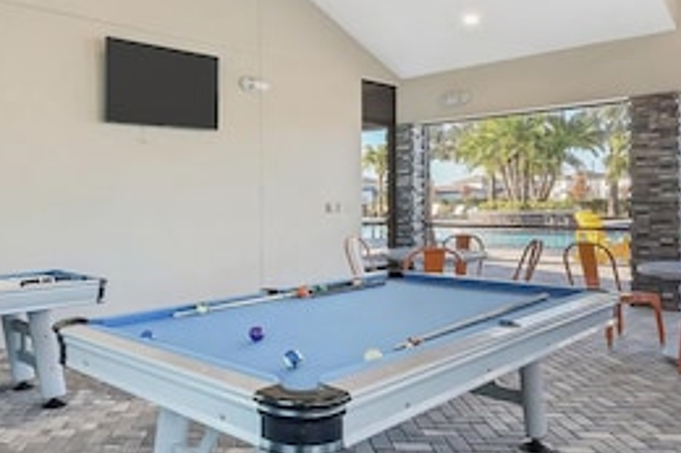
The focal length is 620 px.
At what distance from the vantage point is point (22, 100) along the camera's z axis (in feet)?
14.8

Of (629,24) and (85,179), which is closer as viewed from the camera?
(85,179)

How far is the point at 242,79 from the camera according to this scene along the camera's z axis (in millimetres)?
6385

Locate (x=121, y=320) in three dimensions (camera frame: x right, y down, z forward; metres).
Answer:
(-0.94, 0.39, 2.47)

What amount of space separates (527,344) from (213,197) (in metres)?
4.09

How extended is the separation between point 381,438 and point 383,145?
5.89m

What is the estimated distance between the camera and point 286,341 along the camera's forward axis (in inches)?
95.7

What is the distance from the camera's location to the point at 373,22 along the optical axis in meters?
7.54

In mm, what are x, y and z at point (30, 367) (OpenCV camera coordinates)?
(-2078, 938, 3783)

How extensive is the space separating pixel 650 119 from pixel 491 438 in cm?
489

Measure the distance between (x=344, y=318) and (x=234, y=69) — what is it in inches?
163

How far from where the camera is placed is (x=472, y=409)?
4010 millimetres

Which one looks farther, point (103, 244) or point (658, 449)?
point (103, 244)

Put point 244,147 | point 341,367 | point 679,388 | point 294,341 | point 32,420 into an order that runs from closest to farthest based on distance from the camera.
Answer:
point 341,367 → point 294,341 → point 32,420 → point 679,388 → point 244,147

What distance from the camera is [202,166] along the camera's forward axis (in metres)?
6.03

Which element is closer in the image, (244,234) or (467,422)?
(467,422)

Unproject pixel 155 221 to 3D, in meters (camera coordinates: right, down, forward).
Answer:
(-1.80, -0.05, 5.61)

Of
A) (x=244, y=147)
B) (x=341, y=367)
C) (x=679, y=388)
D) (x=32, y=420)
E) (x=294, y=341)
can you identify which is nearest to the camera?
(x=341, y=367)

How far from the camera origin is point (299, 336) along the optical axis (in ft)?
8.31

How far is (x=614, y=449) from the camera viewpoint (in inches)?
137

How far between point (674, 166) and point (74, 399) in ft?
20.5

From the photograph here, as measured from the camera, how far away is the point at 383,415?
1897 mm

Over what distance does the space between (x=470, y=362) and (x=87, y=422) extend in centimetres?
223
